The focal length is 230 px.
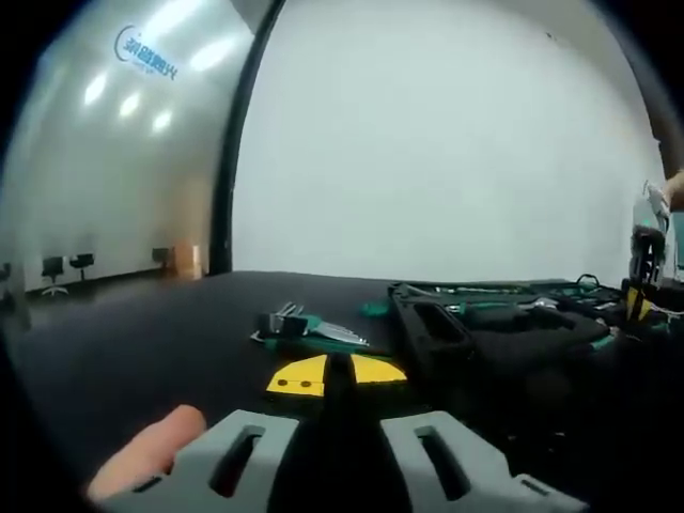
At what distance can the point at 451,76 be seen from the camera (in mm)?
546

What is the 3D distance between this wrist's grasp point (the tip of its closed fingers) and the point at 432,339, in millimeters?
71

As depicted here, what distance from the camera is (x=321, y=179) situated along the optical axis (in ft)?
2.049

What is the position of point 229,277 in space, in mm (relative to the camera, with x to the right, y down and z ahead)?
(-298, 52, 521)

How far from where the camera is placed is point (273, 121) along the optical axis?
0.623 metres

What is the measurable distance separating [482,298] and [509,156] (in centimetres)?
60.2

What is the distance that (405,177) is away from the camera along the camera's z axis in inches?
23.70

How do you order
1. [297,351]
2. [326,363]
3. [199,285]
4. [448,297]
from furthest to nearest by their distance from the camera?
1. [199,285]
2. [448,297]
3. [297,351]
4. [326,363]

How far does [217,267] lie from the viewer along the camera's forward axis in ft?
2.102

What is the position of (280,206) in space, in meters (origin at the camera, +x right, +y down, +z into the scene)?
(-0.196, -0.148, 0.642)

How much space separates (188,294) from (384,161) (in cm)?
58.3

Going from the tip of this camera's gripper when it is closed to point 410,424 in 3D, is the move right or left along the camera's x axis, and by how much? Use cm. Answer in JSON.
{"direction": "right", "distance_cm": 2.2}

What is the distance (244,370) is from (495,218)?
719mm

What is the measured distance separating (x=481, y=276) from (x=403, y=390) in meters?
0.650

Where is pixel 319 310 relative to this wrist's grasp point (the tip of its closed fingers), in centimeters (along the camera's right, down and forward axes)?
(-3.8, 2.8, 20.2)

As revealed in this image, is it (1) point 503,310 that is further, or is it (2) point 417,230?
(2) point 417,230

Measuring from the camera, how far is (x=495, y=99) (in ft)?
1.750

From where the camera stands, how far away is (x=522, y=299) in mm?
254

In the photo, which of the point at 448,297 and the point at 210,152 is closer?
the point at 448,297

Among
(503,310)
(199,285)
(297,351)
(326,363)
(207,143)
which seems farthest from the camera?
(207,143)

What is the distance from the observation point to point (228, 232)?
648 millimetres

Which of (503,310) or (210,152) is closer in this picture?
(503,310)

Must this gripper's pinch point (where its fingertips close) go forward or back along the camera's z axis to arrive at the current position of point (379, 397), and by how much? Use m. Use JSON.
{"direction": "back", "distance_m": 0.049}

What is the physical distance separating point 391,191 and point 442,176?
0.164 m

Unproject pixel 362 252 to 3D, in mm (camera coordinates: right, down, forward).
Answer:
(45, -11, 632)

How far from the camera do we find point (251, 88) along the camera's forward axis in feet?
2.017

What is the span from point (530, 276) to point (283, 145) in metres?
0.915
